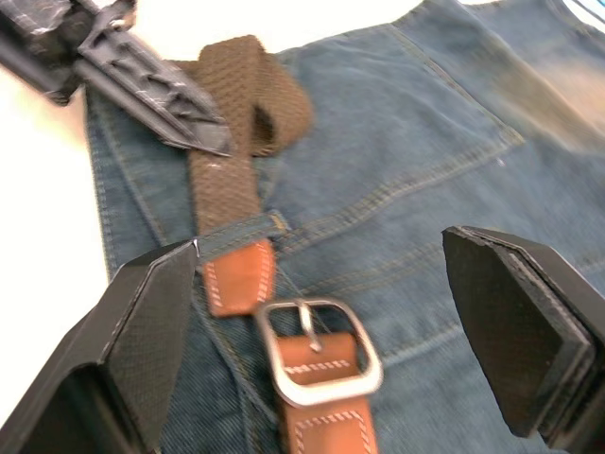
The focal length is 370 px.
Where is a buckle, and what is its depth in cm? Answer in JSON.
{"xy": [312, 394], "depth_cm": 12.2}
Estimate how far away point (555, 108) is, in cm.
28.1
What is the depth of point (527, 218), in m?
0.214
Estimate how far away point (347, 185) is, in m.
0.204
